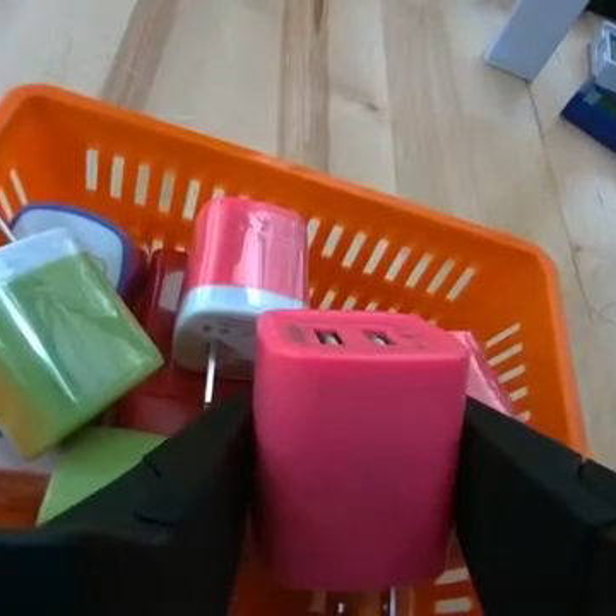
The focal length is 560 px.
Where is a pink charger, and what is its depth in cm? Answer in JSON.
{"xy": [356, 435], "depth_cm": 8.1}
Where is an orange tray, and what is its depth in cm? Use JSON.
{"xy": [498, 291], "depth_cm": 16.5}
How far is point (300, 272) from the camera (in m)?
0.130
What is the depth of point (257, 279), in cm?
12.2
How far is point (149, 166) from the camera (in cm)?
15.3
